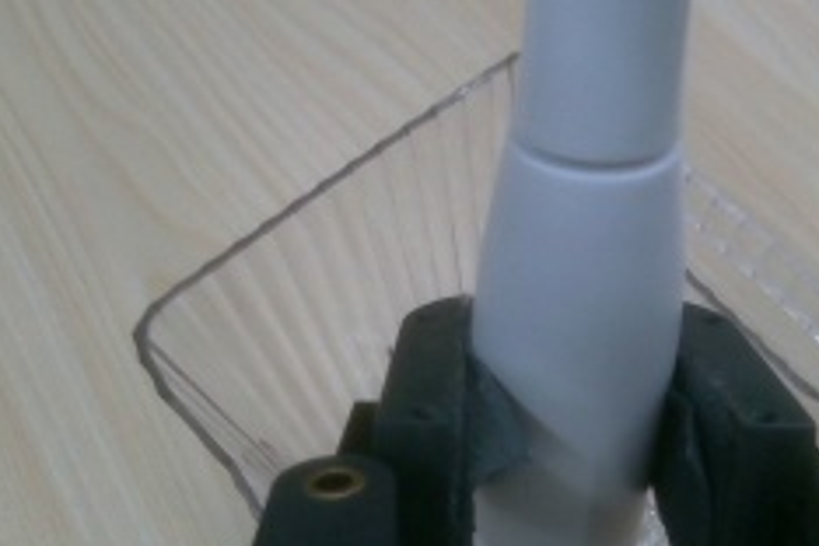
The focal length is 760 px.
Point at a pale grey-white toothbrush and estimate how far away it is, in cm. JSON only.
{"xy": [586, 264], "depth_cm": 7.8}
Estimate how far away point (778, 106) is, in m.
0.292
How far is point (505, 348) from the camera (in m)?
0.085
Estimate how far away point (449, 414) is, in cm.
7.3
